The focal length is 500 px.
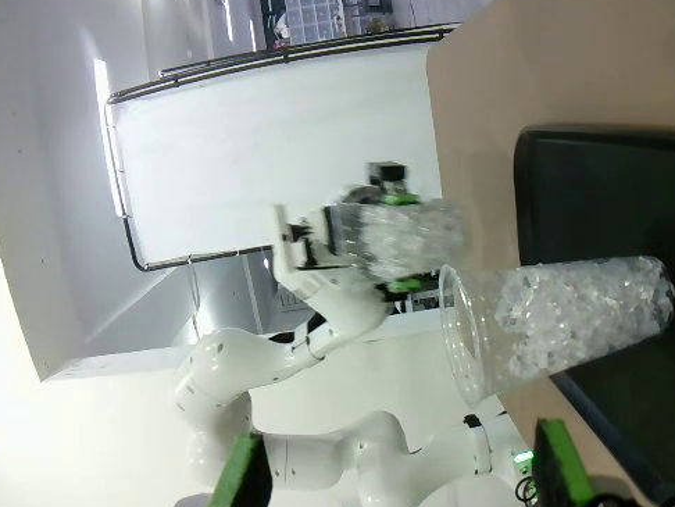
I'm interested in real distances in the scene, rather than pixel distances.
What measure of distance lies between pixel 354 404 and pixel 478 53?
1.604 meters

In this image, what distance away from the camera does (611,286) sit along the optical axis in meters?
0.277

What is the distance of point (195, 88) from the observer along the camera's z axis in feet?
7.721

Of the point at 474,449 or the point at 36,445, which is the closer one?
the point at 474,449

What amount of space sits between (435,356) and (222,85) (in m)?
1.625

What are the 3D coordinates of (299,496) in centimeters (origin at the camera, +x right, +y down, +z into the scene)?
(-19.0, 113.7, 214.1)

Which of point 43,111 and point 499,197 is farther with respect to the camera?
point 43,111

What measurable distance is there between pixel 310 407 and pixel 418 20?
3.846 meters

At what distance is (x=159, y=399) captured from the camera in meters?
2.075

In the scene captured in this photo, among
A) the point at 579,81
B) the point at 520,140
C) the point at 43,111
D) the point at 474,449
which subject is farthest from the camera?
the point at 43,111

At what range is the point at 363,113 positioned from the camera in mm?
2298

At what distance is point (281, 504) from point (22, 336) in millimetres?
1518

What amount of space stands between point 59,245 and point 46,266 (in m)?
0.187

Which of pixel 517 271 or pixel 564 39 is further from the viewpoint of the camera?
pixel 564 39

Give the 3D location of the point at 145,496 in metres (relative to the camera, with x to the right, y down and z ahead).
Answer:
(-0.981, 1.199, 2.157)

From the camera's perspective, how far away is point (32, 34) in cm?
241.9

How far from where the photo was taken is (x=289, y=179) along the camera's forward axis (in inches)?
93.77

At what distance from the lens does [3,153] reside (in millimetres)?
2189

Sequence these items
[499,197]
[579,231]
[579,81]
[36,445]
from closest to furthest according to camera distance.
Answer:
[579,81] → [579,231] → [499,197] → [36,445]

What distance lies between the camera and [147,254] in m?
2.545

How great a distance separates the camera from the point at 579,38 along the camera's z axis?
0.347 m

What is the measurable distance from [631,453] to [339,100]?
2.161 metres

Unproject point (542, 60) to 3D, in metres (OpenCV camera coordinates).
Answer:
(0.194, -0.189, 0.427)
